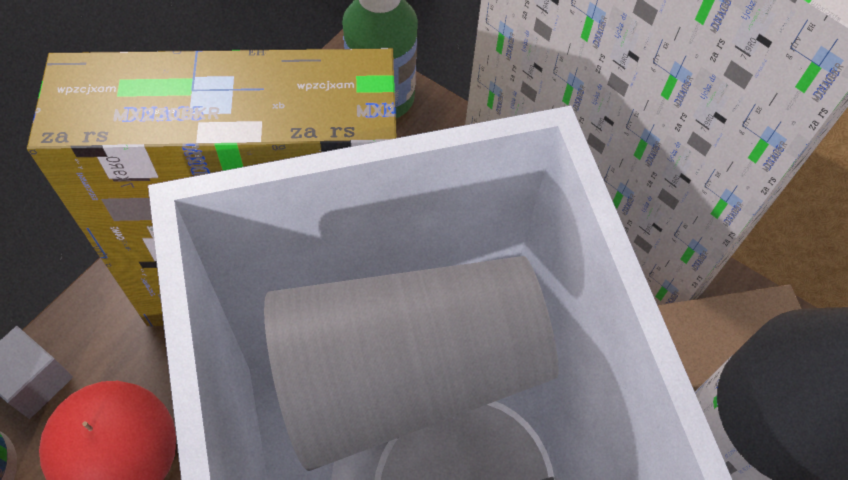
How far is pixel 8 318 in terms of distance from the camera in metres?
1.55

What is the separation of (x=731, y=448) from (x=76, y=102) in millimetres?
355

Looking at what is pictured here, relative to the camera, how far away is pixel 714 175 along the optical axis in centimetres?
42.6

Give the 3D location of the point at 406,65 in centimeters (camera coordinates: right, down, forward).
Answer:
(-1.3, -13.1, 61.0)

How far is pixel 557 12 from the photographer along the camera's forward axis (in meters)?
0.44

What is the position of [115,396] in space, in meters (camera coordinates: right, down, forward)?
(-0.180, 0.091, 0.472)

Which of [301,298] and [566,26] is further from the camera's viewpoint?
[566,26]

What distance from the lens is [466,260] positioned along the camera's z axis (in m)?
0.49

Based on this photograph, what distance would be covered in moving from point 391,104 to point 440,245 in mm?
98

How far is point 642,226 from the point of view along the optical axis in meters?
0.50

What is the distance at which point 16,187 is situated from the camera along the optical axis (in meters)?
1.69

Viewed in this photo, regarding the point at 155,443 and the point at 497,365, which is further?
the point at 155,443

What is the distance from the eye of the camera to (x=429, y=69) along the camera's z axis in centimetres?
188.6

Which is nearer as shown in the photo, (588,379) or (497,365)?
(497,365)

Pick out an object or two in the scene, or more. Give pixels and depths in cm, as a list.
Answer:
- cup [403,352]: 32.1 cm
- block [28,373]: 50.7 cm

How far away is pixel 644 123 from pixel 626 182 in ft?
0.18

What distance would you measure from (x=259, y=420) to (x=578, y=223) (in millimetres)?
264

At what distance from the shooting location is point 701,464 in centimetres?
30.9
